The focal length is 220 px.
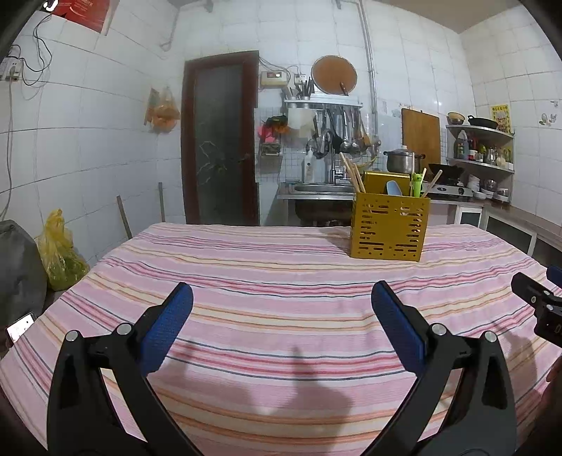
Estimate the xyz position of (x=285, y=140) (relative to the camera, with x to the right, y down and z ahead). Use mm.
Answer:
(33, -627, 1565)

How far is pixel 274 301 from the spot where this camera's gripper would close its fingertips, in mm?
164

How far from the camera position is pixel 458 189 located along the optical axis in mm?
1135

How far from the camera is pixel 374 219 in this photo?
0.377 metres

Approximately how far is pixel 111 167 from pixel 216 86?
1.032 m

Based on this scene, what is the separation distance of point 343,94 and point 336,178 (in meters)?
0.689

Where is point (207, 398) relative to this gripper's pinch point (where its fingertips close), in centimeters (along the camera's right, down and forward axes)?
(-6.3, 11.5, 0.1)

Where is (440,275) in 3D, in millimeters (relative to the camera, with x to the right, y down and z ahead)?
(282, 93, 300)

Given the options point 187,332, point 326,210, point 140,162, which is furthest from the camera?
point 140,162

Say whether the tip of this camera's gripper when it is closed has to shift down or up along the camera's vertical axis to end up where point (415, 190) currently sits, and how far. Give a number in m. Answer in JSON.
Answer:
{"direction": "up", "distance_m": 0.104}

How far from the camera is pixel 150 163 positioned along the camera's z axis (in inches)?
59.73

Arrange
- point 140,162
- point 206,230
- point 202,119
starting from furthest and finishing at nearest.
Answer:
point 202,119 → point 140,162 → point 206,230

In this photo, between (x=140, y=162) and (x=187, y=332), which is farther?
(x=140, y=162)

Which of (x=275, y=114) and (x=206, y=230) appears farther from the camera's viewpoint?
(x=275, y=114)

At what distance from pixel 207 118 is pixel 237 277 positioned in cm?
162.6

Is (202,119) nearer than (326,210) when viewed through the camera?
No

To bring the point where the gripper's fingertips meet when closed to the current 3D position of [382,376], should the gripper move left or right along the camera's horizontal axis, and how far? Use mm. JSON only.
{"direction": "right", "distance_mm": 96}

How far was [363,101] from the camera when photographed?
145.7cm

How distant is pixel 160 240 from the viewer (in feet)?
1.513

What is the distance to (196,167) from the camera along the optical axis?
1.665 meters

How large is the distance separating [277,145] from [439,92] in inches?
67.07

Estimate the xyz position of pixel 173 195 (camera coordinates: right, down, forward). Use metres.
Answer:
(-0.943, -0.241, 1.728)

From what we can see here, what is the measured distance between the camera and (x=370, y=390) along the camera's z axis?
0.451 feet

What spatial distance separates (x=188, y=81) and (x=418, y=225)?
1.937 meters

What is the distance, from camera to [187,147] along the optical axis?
1.612 meters

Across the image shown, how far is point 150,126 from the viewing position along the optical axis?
1437mm

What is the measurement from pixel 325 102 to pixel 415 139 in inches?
33.16
